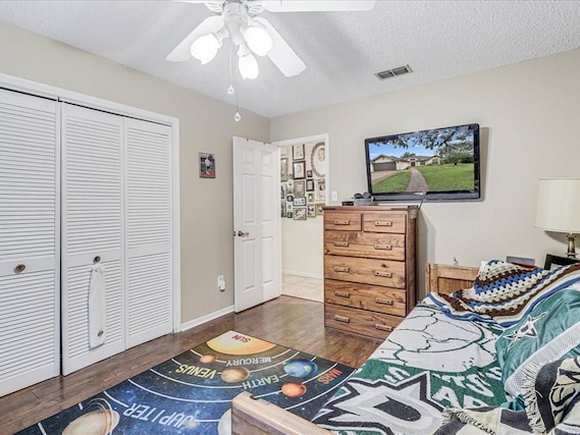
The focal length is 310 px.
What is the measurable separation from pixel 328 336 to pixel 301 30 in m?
2.54

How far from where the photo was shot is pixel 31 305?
217 centimetres

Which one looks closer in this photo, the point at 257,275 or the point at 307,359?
the point at 307,359

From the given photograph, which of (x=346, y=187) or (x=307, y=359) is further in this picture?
(x=346, y=187)

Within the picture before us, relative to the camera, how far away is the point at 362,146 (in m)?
3.43

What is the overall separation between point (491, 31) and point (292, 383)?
2.78 m

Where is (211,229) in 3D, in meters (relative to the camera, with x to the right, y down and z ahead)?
(-0.85, 0.13, 3.40)

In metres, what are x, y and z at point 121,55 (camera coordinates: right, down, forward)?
(-1.33, -1.28, 2.48)

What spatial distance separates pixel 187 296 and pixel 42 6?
248cm

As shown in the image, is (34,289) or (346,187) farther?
(346,187)

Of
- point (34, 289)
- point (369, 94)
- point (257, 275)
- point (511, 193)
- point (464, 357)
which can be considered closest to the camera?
point (464, 357)

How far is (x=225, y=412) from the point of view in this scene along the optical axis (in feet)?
6.12

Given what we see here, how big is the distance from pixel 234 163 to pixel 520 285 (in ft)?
9.41

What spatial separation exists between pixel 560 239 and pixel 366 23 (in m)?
2.26

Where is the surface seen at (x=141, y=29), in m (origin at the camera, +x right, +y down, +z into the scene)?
(-0.99, -1.26, 2.09)

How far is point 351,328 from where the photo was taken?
9.76 feet

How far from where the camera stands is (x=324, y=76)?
285 centimetres

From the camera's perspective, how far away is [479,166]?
2719 mm

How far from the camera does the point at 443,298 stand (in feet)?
7.02

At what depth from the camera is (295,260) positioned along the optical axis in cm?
569

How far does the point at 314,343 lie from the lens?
109 inches

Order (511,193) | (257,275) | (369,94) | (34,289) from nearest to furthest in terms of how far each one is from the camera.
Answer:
(34,289) < (511,193) < (369,94) < (257,275)

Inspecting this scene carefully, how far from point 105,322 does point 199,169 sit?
1631mm
